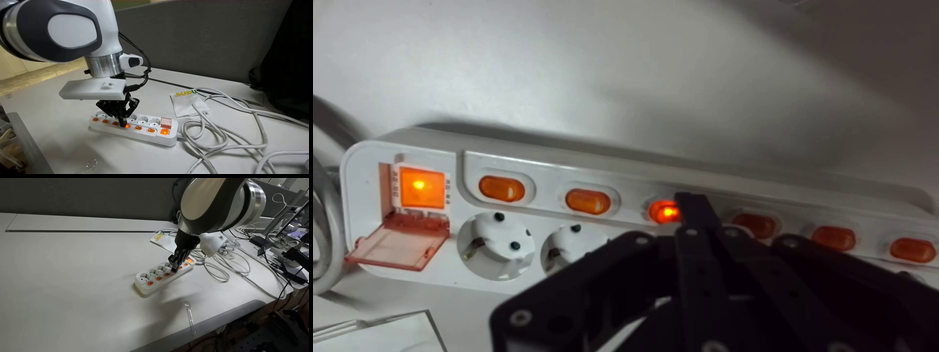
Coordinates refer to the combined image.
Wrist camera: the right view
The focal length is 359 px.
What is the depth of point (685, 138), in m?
0.203
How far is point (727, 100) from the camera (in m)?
0.196
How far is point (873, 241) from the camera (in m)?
0.186
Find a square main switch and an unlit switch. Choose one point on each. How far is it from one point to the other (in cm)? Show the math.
Square main switch: pixel (422, 187), depth: about 17.6 cm
Unlit switch: pixel (756, 225), depth: about 18.3 cm
Offset in the image plane: about 16.8 cm
Depth offset = 18.3 - 17.6 = 0.7 cm
Total distance = sqrt(offset in the image plane^2 + depth offset^2) = sqrt(16.8^2 + 0.7^2) = 16.8 cm
